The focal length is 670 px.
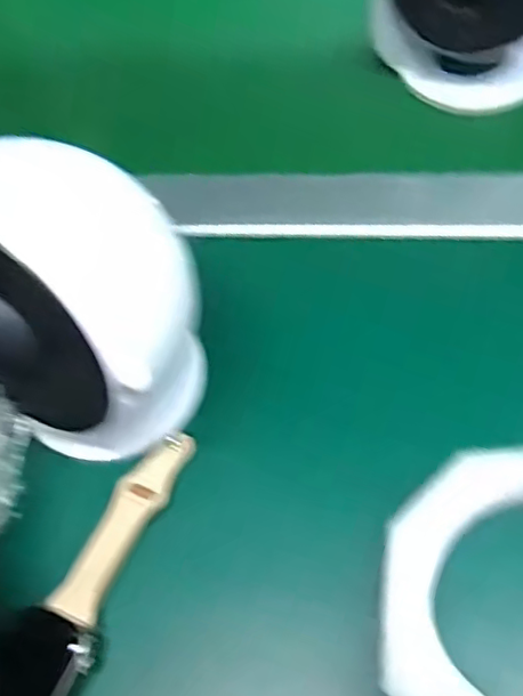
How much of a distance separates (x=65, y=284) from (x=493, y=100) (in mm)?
291

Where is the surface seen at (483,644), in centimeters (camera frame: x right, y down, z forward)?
(9.1, 12.2, 24.7)

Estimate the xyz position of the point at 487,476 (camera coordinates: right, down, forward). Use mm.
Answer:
(88, 52, 245)

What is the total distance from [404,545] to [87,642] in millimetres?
131

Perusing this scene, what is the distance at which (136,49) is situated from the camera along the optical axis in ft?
3.090

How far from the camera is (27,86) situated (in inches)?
33.31

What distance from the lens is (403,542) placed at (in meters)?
0.236

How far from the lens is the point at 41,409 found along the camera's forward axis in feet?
0.907

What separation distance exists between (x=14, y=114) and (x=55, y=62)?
8.3 centimetres

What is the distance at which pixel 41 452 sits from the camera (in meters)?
0.311

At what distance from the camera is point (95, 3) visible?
34.76 inches

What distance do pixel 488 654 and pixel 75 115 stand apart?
2.732 ft

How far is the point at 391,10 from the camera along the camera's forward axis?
383 millimetres

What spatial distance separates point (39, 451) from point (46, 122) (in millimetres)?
659

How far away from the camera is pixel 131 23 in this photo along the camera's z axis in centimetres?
92.4

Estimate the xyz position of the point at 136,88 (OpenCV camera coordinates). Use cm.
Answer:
(-15.2, -32.1, 95.9)

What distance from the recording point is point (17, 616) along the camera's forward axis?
280mm
